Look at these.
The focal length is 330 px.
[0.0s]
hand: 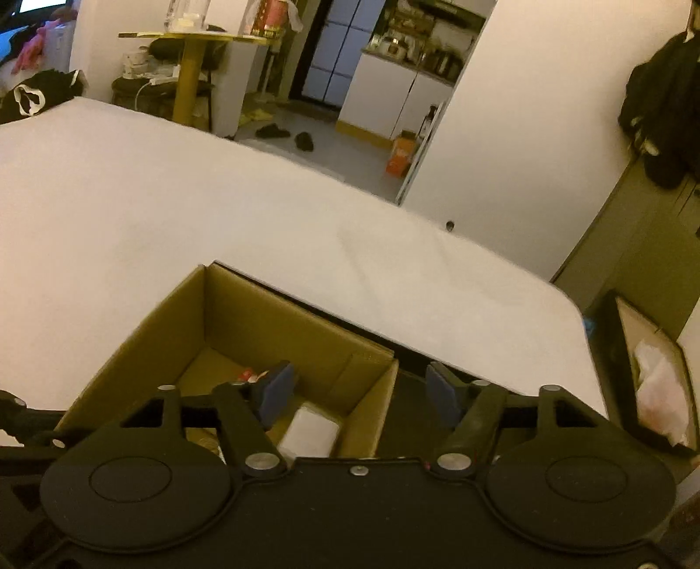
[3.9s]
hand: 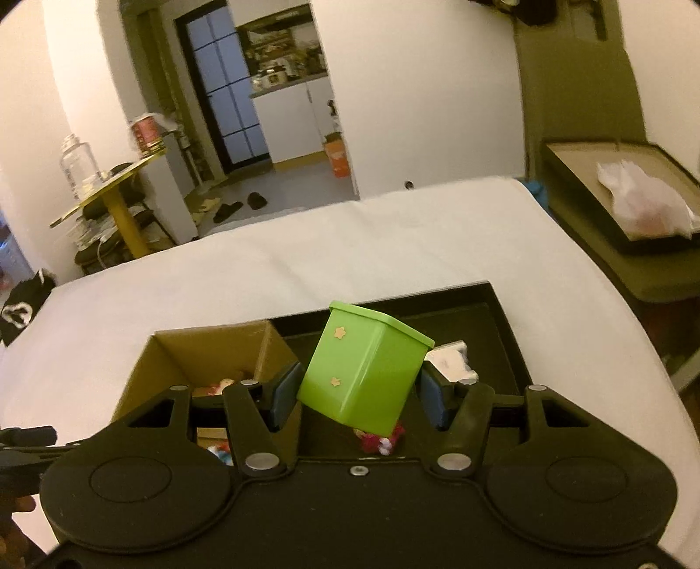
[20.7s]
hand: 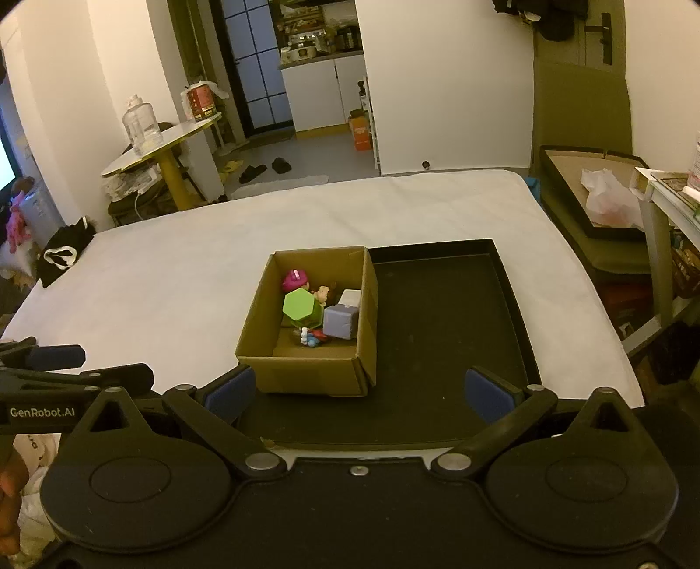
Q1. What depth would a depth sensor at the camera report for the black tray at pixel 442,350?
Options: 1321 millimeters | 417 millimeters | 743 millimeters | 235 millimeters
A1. 417 millimeters

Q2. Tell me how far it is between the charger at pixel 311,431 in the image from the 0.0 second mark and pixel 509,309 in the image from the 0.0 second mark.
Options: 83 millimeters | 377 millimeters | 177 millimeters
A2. 377 millimeters

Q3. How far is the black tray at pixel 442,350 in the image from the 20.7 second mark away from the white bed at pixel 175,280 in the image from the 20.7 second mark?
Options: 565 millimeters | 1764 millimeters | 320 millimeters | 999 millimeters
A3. 565 millimeters

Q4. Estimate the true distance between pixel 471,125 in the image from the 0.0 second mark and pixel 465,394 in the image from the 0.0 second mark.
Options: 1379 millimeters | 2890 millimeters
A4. 1379 millimeters

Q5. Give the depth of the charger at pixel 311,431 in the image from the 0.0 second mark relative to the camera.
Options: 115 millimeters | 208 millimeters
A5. 208 millimeters

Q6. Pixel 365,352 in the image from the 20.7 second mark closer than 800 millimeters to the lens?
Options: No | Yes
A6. Yes

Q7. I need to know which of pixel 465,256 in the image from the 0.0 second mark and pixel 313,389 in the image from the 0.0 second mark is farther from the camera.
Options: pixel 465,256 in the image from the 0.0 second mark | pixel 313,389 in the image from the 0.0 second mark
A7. pixel 465,256 in the image from the 0.0 second mark

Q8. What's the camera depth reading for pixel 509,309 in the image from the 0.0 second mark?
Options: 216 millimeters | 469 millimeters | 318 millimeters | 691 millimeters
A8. 469 millimeters

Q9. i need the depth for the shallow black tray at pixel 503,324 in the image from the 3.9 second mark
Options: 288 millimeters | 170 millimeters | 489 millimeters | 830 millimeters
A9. 288 millimeters

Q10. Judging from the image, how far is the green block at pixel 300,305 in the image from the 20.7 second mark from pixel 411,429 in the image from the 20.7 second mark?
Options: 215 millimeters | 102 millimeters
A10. 215 millimeters

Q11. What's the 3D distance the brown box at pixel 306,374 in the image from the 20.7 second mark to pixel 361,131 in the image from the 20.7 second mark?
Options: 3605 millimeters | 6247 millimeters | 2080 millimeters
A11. 2080 millimeters

